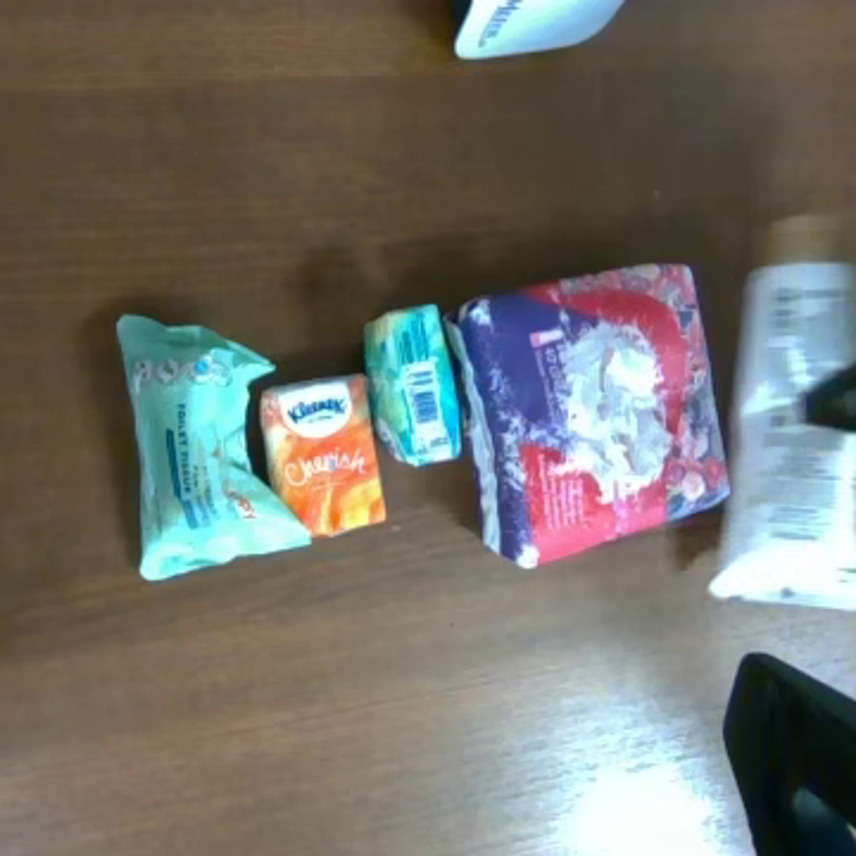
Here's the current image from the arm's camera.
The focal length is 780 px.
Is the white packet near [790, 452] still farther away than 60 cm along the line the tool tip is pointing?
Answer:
no
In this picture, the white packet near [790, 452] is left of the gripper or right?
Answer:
right
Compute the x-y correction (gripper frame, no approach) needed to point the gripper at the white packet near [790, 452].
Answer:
23.9 cm to the right / 12.3 cm down
